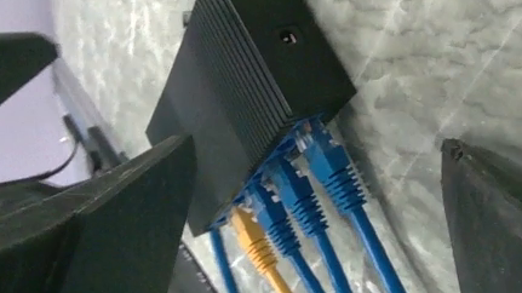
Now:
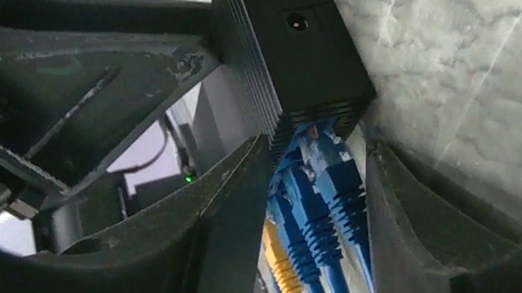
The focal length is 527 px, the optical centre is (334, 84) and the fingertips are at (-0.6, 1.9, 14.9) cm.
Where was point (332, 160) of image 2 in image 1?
[325, 147]
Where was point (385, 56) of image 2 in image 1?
[390, 42]
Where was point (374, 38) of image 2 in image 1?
[378, 28]
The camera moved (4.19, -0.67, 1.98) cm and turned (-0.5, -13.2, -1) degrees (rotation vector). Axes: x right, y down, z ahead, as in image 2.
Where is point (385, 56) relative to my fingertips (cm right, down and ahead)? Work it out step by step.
Same point in image 1: (390, 42)
Lens distortion: small
Without the rotation = (390, 42) rotated by (0.5, 13.2, 1) degrees = (519, 37)
Parallax in x = 519 − 385 = 134 px
Pixels from centre = 519 − 334 = 185 px
Depth = (focal length × move right − pixels from centre × move ahead) / parallax = (527 × 4.19 − 185 × 1.98) / 134 = (2208.13 − 366.3) / 134 = 1841.83 / 134 = 13.7 cm
Right of the camera = (x − centre x) × depth / focal length = (385 − 334) × 13.7 / 527 = 1.3 cm
Down from the camera = (y − centre y) × depth / focal length = (56 − 84) × 13.7 / 527 = -0.7 cm
From the fingertips = (right, down, depth) − fingertips = (1.3, -0.7, 13.7) − (-0.6, 1.9, 14.9) = (1.9, -2.6, -1.2) cm
Would closing now pinch that exact spot? no
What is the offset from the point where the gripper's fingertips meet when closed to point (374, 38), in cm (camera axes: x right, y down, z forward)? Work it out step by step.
Same point in image 1: (378, 28)
Lens distortion: small
Without the rotation = (378, 28) rotated by (0.5, 13.2, 1) degrees = (506, 22)
Parallax in x = 506 − 374 = 132 px
Pixels from centre = 506 − 334 = 172 px
Depth = (focal length × move right − pixels from centre × move ahead) / parallax = (527 × 4.19 − 172 × 1.98) / 132 = (2208.13 − 340.56) / 132 = 1867.57 / 132 = 14.1 cm
Right of the camera = (x − centre x) × depth / focal length = (374 − 334) × 14.1 / 527 = 1.1 cm
Down from the camera = (y − centre y) × depth / focal length = (38 − 84) × 14.1 / 527 = -1.2 cm
From the fingertips = (right, down, depth) − fingertips = (1.1, -1.2, 14.1) − (-0.6, 1.9, 14.9) = (1.7, -3.1, -0.8) cm
Would closing now pinch that exact spot? no
